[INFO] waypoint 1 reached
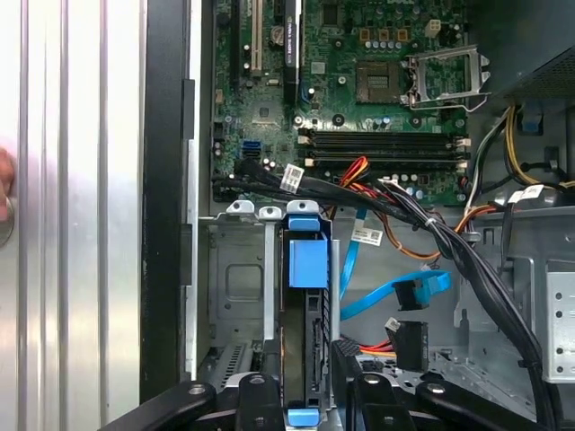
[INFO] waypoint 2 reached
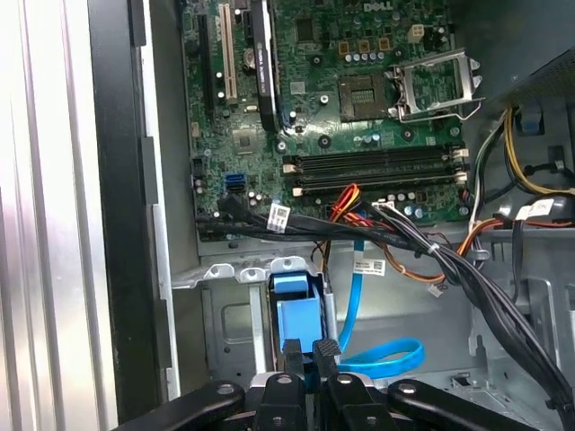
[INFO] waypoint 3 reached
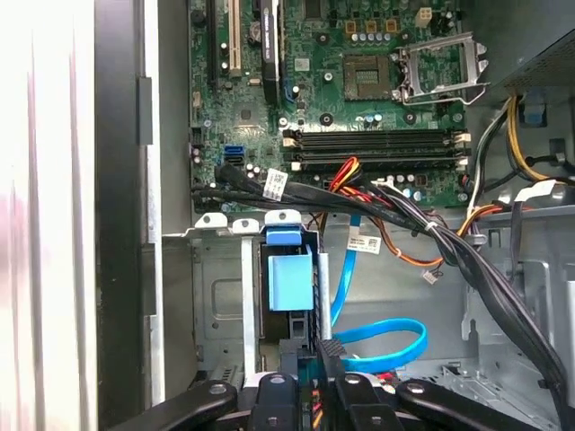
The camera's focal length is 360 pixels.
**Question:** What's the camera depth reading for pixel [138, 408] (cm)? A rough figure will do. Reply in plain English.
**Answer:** It's about 15 cm away.

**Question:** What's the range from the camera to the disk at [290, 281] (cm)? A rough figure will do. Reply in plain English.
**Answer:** About 17 cm.

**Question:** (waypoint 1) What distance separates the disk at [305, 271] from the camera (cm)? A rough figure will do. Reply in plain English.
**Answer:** The depth is 20 cm.

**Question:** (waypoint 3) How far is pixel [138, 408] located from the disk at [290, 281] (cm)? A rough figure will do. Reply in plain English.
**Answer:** Roughly 8 cm in a straight line.

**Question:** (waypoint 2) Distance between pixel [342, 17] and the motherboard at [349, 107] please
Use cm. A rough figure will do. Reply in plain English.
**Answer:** It comes to 9 cm.

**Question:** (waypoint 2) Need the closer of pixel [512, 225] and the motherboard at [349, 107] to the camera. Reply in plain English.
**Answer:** Pixel [512, 225], by the look of it.

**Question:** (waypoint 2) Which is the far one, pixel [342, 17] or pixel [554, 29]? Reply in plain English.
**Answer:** pixel [342, 17]

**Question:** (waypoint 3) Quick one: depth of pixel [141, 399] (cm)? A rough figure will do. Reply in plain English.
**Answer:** Looks like 15 cm.

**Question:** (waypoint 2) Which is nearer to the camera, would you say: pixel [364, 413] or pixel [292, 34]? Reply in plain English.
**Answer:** The closer one is pixel [364, 413].

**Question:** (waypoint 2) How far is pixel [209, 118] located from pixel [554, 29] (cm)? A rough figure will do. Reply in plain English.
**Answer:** It comes to 26 cm.

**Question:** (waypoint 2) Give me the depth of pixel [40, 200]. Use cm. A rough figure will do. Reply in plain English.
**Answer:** Pixel [40, 200] sits about 34 cm away.

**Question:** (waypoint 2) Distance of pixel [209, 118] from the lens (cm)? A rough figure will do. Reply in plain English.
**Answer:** The depth is 32 cm.

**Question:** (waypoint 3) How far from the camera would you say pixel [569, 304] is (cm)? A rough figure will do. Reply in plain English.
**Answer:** It's roughly 17 cm from the lens.

